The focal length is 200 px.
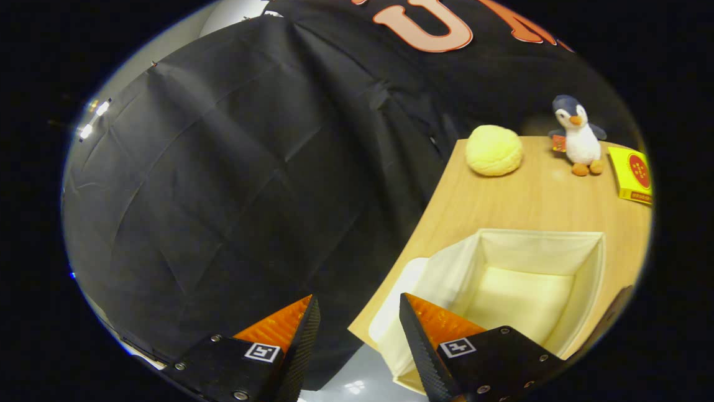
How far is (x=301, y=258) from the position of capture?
0.72 metres

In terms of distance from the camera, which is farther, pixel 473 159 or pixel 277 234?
pixel 277 234

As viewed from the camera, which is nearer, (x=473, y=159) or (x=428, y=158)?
(x=473, y=159)

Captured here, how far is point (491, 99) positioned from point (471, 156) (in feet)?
1.23

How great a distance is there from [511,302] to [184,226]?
2.830 feet

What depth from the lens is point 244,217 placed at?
605mm

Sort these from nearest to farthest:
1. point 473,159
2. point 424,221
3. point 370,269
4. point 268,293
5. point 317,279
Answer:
1. point 473,159
2. point 424,221
3. point 268,293
4. point 317,279
5. point 370,269

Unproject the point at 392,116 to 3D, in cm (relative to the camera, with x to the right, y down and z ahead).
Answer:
(16.0, -44.2, 84.4)

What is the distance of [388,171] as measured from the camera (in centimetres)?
94.5

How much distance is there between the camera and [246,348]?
0.173 feet

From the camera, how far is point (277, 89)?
24.90 inches

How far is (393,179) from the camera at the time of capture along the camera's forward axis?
960mm

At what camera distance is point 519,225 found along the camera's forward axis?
1.110 ft

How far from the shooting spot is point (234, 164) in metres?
0.58

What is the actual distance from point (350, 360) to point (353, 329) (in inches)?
37.40

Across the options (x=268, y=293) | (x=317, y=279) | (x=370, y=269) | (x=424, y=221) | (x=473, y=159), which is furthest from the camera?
(x=370, y=269)

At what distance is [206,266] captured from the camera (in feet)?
1.70

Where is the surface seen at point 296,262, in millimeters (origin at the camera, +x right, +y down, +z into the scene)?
(-228, 263, 711)

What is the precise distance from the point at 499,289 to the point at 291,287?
0.70 m

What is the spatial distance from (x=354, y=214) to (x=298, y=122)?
1.581 ft

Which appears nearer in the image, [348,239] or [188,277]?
[188,277]

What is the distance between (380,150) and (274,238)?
0.63 m

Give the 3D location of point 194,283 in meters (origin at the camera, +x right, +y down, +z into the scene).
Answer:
(-0.565, 0.315, 0.480)
